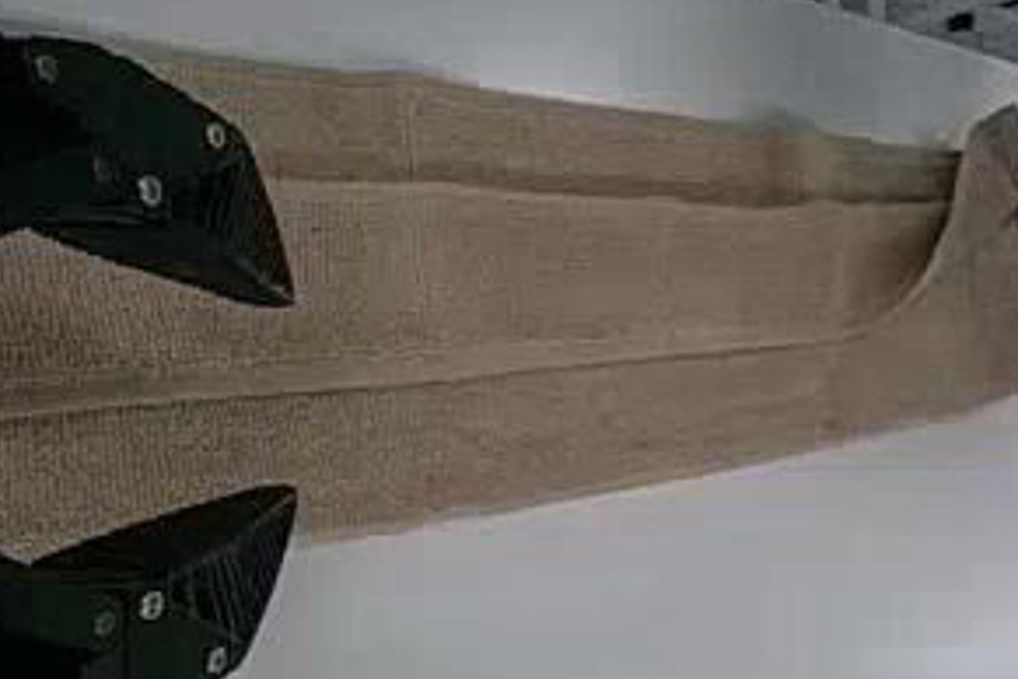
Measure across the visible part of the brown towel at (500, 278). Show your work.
Physical span ≈ 14.8 cm
Edges: (490, 94), (513, 506)
Apparent span = sqrt((513 - 490)^2 + (506 - 94)^2) = 413 px
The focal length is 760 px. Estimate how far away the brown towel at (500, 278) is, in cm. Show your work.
Depth = focal length * physical span / apparent span = 760 * 14.8 / 413 = 27.2 cm
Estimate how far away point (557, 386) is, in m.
0.281
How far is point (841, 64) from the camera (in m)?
0.380
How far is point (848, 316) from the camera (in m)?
0.364
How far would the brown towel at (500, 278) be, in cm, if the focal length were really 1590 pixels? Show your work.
Depth = focal length * physical span / apparent span = 1590 * 14.8 / 413 = 57.0 cm
